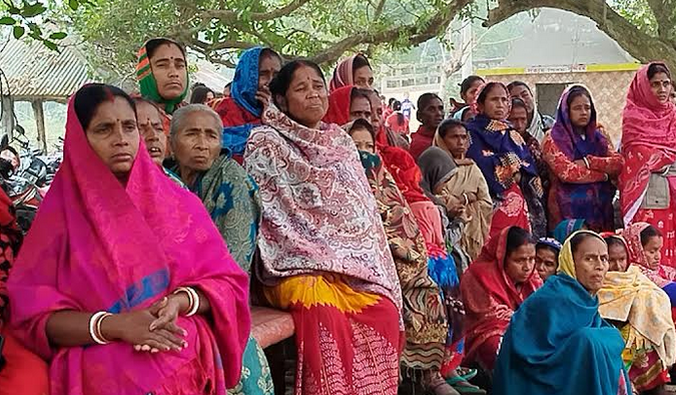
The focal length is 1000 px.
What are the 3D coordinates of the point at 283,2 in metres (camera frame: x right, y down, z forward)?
(-0.60, -2.18, 11.36)

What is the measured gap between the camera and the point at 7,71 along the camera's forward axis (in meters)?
24.7

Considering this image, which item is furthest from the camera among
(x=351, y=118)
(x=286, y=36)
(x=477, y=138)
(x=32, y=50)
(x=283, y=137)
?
(x=32, y=50)

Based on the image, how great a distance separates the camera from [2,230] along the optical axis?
3.29 metres

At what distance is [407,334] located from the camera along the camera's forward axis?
486 centimetres

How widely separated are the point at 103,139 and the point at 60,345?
0.63 metres

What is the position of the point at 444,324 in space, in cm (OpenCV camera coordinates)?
(53, 63, 497)

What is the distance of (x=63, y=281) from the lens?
9.91 ft

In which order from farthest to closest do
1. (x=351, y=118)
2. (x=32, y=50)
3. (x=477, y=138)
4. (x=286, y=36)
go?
(x=32, y=50) → (x=286, y=36) → (x=477, y=138) → (x=351, y=118)

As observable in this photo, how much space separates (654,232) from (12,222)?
13.5 feet

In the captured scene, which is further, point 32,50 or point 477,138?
point 32,50

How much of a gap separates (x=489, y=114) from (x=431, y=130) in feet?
2.88

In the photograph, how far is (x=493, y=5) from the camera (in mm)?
13628

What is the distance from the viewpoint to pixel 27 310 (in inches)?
117

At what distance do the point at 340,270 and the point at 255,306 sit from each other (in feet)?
1.37

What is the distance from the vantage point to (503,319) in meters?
5.38

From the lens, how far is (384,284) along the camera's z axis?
14.3 feet

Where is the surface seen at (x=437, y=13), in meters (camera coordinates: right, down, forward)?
(1.11, -2.05, 11.19)

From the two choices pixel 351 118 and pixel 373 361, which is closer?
pixel 373 361

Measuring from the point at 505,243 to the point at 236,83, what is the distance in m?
1.72

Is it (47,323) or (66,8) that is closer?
(47,323)

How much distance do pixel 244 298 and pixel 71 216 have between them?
0.60 metres

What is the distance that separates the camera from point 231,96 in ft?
16.2
